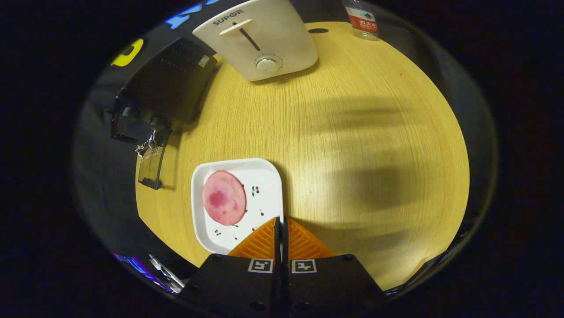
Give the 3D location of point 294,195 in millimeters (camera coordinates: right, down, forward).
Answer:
(9, 41, 144)

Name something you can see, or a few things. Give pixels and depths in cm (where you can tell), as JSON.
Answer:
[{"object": "white toaster", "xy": [257, 37]}, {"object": "plastic water bottle", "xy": [362, 20]}, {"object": "white square plate", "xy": [264, 181], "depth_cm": 15.9}, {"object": "black toaster oven", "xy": [170, 79]}, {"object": "wooden table", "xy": [352, 132], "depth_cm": 13.7}]

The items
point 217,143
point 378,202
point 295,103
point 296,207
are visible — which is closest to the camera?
point 378,202

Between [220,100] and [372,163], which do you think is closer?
[372,163]

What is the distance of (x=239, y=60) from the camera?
0.463 ft

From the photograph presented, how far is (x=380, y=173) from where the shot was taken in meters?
0.118

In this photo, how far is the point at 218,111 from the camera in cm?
22.7

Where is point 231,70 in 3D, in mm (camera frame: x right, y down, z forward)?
(-133, -254, 253)

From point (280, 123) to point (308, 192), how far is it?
0.100 metres

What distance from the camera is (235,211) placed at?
0.160 m

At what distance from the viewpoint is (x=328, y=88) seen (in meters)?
0.158

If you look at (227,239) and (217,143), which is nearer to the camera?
(227,239)

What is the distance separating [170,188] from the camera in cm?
24.5

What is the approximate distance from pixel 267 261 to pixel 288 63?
0.247m

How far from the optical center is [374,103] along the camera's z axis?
0.134 metres

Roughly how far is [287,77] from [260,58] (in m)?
0.061

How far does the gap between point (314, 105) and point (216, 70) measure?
1.159ft

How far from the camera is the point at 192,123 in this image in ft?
0.845
